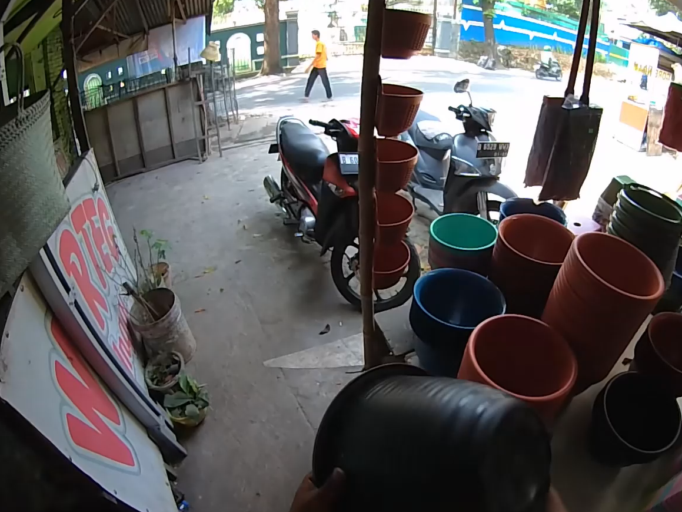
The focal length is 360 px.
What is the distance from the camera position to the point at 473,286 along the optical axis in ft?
3.71

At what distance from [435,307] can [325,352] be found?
897 mm

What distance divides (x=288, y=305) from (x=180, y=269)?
3.351ft

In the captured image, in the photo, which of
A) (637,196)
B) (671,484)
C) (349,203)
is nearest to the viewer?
(671,484)

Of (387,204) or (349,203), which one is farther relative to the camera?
(349,203)

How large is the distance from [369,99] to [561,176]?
0.56 m

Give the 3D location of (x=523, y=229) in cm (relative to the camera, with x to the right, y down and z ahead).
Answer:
(60.8, -9.2, 110.8)

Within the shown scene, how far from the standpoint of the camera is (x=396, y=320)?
1518 millimetres

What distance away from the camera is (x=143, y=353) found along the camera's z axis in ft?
5.85

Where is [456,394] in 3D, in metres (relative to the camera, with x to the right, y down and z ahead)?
(0.135, 0.170, 0.404)

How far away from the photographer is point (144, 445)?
118.2cm

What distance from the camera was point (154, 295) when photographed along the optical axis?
6.074ft

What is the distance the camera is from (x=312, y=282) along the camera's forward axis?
2.47 meters

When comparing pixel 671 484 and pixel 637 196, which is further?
pixel 637 196

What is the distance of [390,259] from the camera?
1.21 metres

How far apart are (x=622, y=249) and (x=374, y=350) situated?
3.478 ft

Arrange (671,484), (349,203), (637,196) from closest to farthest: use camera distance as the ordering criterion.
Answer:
(671,484)
(637,196)
(349,203)

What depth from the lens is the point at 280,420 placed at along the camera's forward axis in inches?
62.70

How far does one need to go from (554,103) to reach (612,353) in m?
0.75

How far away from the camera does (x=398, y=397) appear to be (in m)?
0.42

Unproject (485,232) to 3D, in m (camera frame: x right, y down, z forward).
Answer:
(0.522, -0.087, 1.242)

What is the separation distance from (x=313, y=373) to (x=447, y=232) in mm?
1008
